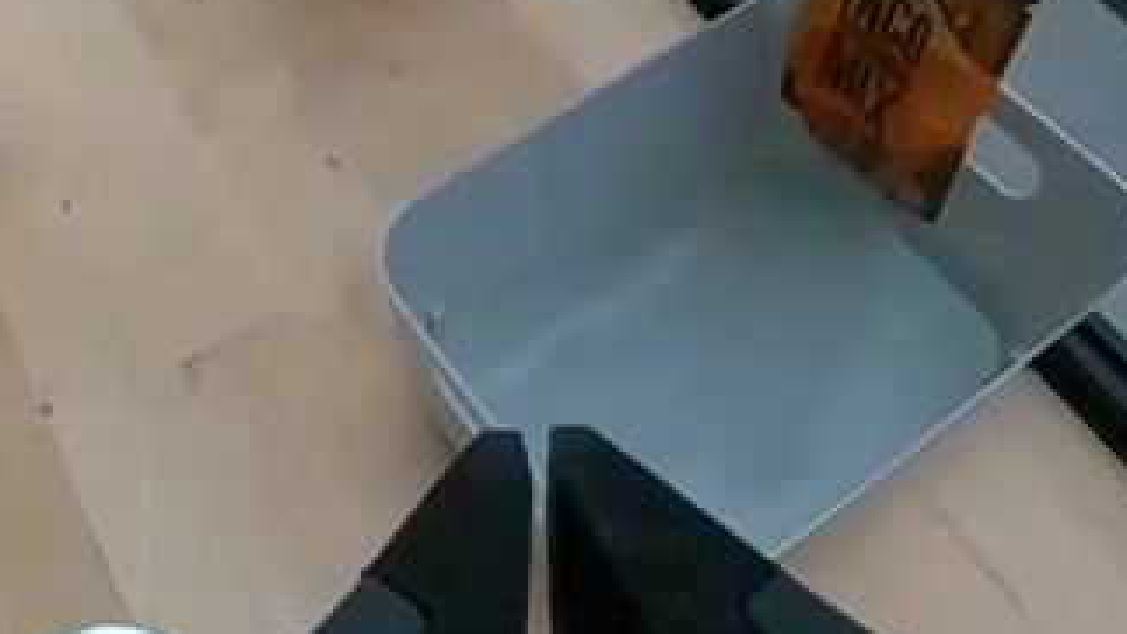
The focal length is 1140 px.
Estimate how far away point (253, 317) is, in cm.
40.1
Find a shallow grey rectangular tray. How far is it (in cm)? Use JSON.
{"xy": [663, 285], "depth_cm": 40.1}
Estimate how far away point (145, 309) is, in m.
0.404
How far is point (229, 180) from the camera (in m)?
0.432
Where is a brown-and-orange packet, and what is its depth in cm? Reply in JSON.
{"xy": [901, 47], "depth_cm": 32.3}
